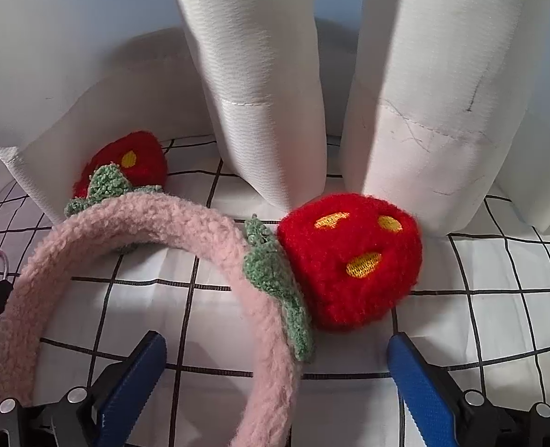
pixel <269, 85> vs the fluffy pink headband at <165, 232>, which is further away fluffy pink headband at <165, 232>
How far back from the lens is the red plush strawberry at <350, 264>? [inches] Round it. 4
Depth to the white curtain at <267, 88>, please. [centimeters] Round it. 10
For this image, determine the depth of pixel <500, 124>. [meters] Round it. 0.08
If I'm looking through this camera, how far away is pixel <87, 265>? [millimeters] 131
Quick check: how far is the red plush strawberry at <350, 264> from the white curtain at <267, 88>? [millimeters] 72
